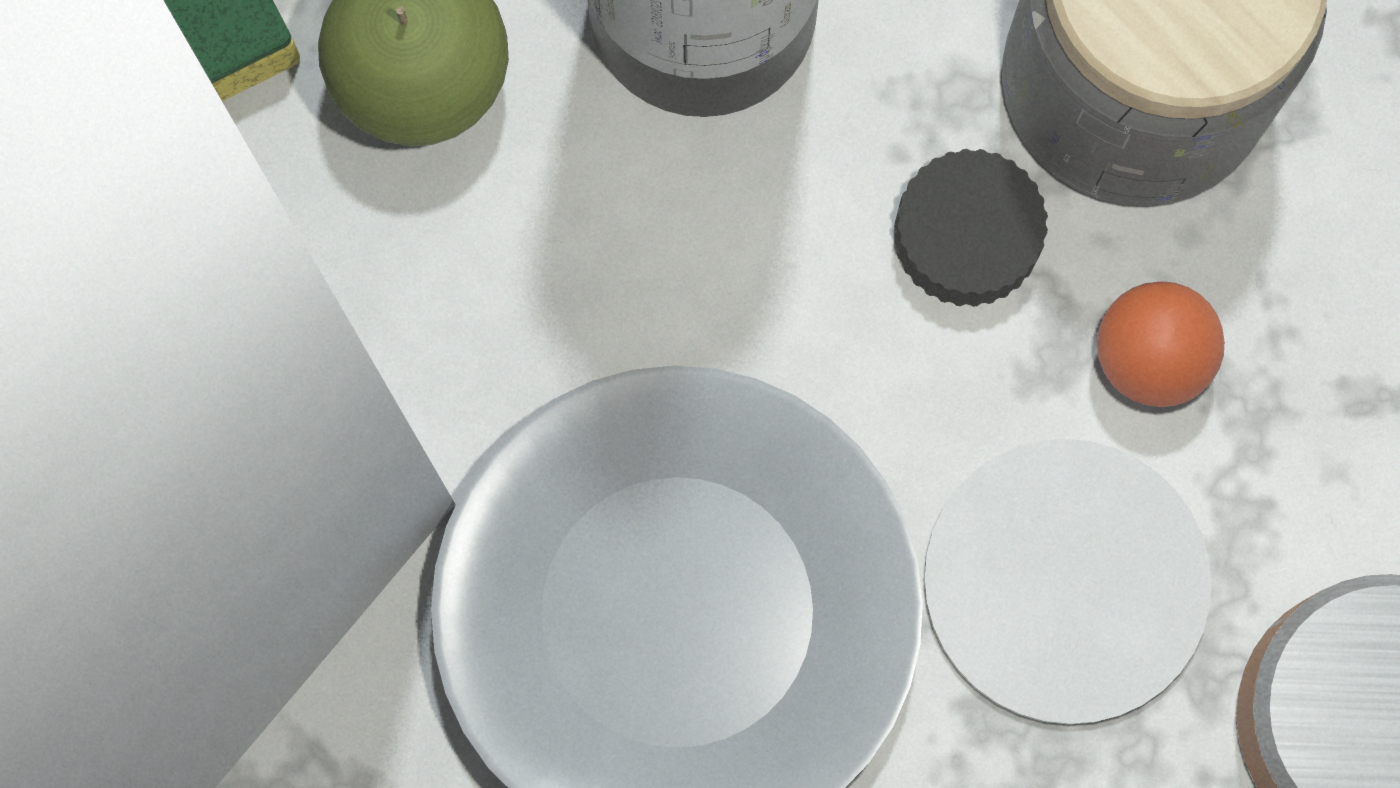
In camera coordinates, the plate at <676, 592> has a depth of 32.7 inches.
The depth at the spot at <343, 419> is 25.4 inches.
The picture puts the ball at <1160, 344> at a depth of 31.9 inches.
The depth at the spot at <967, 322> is 33.6 inches.
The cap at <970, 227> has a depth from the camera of 33.1 inches.
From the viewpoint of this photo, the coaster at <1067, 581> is 32.8 inches away.
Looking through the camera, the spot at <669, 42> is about 31.5 inches away.
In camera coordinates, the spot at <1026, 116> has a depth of 33.1 inches.
